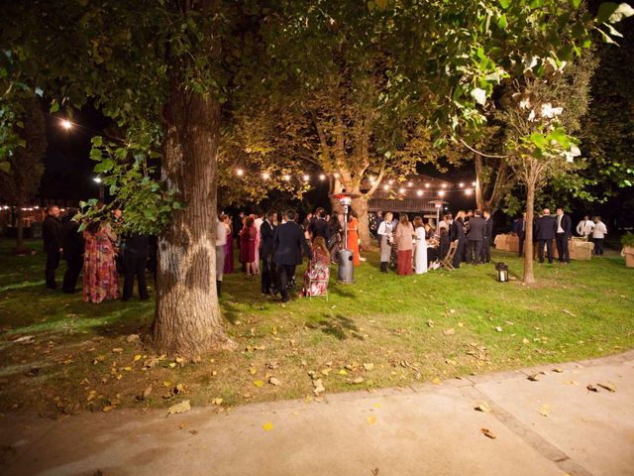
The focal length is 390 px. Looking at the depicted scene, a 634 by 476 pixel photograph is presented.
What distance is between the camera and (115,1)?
4039mm

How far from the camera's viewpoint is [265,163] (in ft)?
57.0

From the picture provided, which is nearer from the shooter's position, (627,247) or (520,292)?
(520,292)

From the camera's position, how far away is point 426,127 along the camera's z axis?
4691 millimetres

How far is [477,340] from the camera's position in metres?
6.53

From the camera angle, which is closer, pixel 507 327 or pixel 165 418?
pixel 165 418

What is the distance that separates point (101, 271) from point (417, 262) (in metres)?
8.79

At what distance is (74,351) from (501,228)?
26.4 metres

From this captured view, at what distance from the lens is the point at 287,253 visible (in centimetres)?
853

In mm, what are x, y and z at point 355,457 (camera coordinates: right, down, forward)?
(329, 1893, 3357)

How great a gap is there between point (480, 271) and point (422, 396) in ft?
30.8

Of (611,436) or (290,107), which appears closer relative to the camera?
(611,436)

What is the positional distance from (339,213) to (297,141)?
167 inches

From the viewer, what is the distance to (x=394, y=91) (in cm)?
525

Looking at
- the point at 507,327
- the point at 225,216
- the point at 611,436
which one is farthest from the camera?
the point at 225,216

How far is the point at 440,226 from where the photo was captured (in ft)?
45.5

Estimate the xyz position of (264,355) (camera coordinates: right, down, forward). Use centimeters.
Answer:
(-77, 170, 564)

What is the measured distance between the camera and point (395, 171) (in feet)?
63.7

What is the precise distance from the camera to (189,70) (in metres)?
4.74

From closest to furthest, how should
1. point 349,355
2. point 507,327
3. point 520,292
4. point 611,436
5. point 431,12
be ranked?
1. point 611,436
2. point 431,12
3. point 349,355
4. point 507,327
5. point 520,292

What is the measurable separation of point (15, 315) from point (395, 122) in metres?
8.02

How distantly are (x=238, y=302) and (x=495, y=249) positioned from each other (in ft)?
52.1

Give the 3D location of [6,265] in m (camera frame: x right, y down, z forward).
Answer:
(-11.30, 0.99, 14.16)
